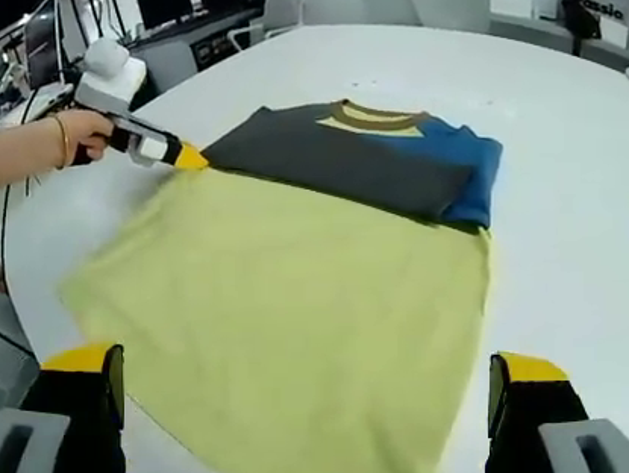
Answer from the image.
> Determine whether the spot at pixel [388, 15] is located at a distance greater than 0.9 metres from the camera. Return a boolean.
true
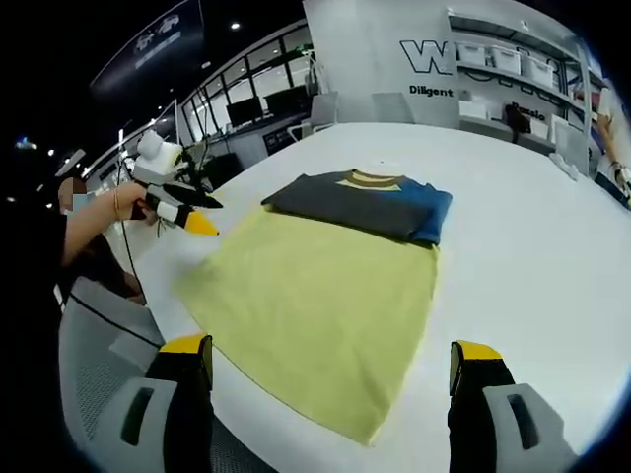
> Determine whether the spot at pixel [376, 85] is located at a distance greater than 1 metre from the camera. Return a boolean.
true
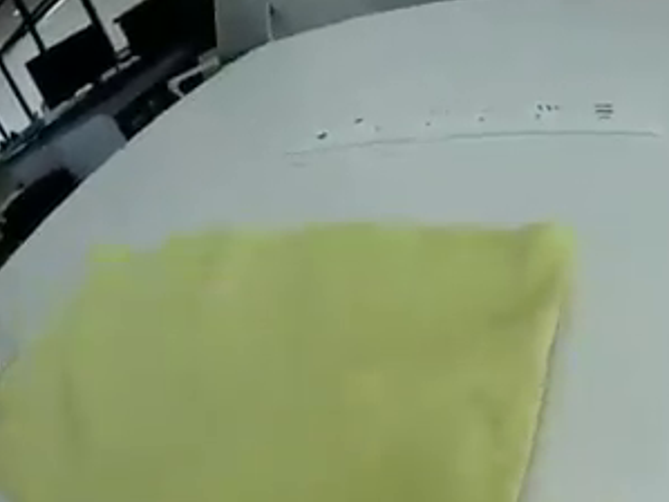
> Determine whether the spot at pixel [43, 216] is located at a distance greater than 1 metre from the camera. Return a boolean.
true
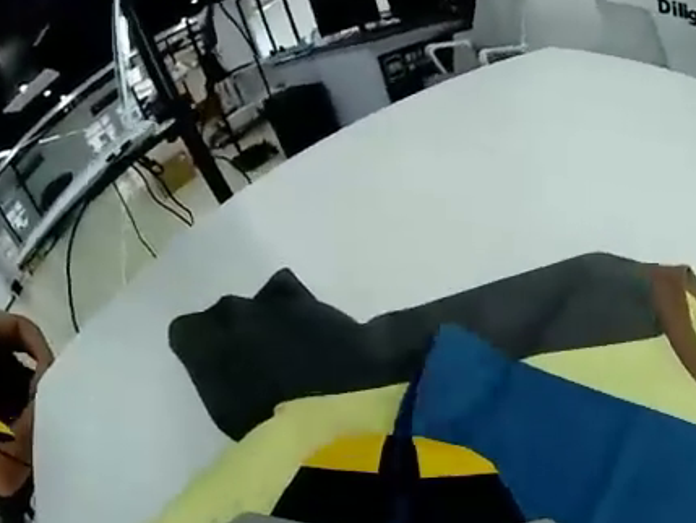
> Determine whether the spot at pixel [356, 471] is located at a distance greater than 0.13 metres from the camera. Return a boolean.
false
